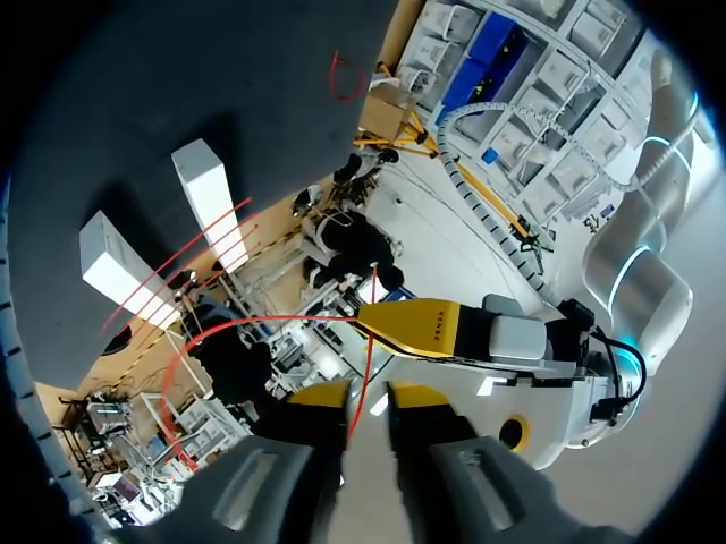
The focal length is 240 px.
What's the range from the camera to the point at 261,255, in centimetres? 219
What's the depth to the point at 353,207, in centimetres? 267
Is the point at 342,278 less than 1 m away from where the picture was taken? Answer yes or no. no
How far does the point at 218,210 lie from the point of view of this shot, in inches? 13
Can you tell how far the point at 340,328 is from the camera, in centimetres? 571
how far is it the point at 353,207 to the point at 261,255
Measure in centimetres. 116
